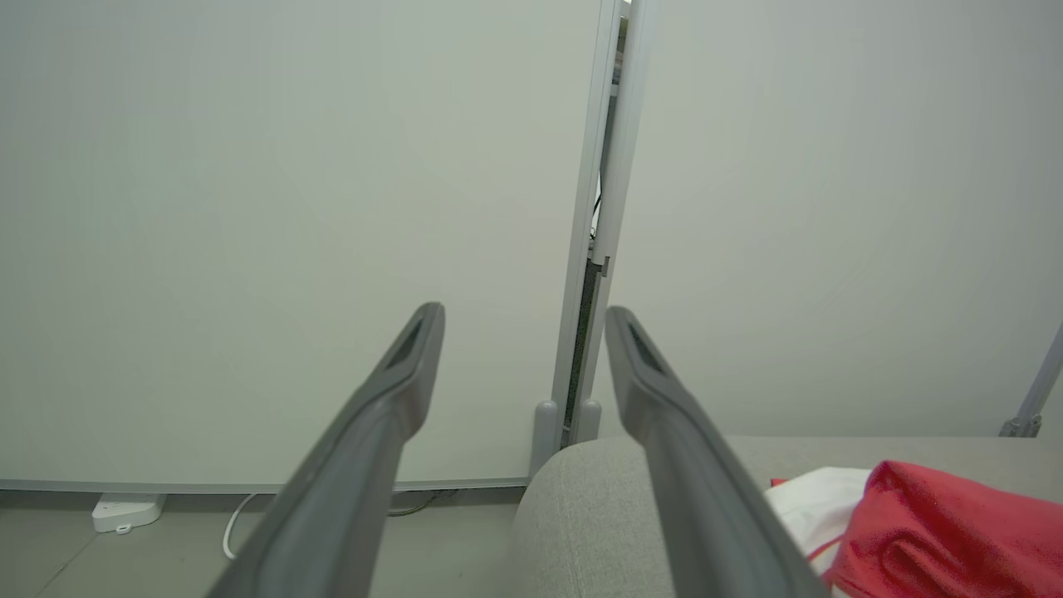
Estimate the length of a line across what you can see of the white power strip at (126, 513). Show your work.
Real span ≈ 10.2 cm
Edges: (92, 513), (160, 513)
Span in the image = 160 − 92 = 68 px
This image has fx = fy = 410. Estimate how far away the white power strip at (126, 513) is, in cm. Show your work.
Distance = focal length × real span ÷ span in the image = 410 × 10.2 ÷ 68 = 61.5 cm
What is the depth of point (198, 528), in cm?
65.6
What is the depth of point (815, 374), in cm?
77.1
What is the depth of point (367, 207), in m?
0.56
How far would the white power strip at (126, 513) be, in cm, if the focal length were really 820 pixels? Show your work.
Distance = focal length × real span ÷ span in the image = 820 × 10.2 ÷ 68 = 123.0 cm
